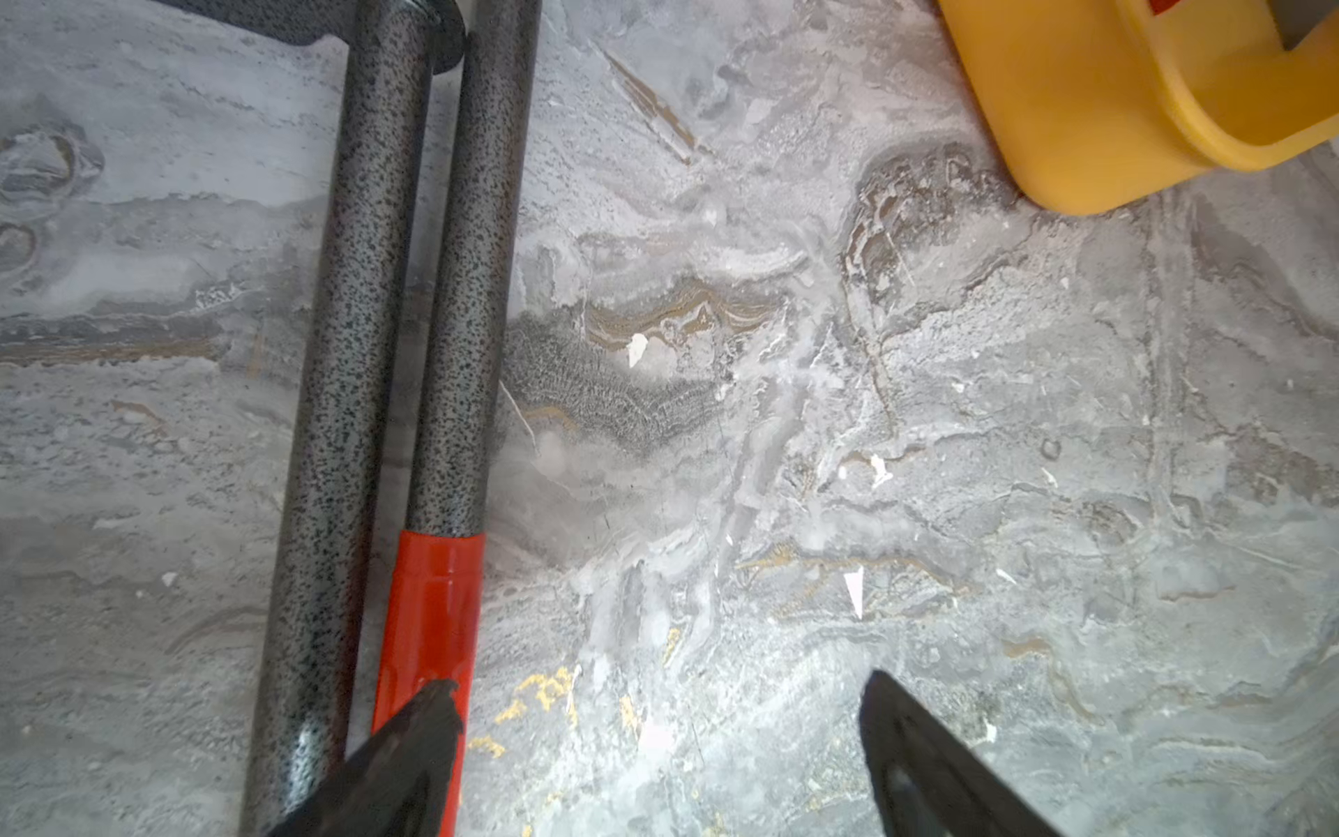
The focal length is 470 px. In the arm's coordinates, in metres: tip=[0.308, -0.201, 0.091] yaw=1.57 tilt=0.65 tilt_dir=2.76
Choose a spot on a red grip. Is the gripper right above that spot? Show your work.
Red grip: at (439, 565)
Where the gripper would land: (600, 605)
Offset right in the image ~ -0.050 m
Offset up in the image ~ 0.018 m
Image right, in the arm's axes = (cos(yaw), sin(yaw)) = (cos(1.57), sin(1.57)) = (0.001, 1.000)
Image up, in the arm's axes = (-sin(yaw), cos(yaw)) = (-1.000, 0.001)
Move = offset right * image right + offset up * image up = -0.050 * (0.001, 1.000) + 0.018 * (-1.000, 0.001) = (-0.018, -0.050) m
New position = tip + move = (0.308, -0.201) + (-0.018, -0.050) = (0.290, -0.251) m
Distance to move = sqrt((-0.018)**2 + (-0.050)**2) = 0.053 m
Lined up (within 0.02 m)? 0.053 >= 0.02, so no
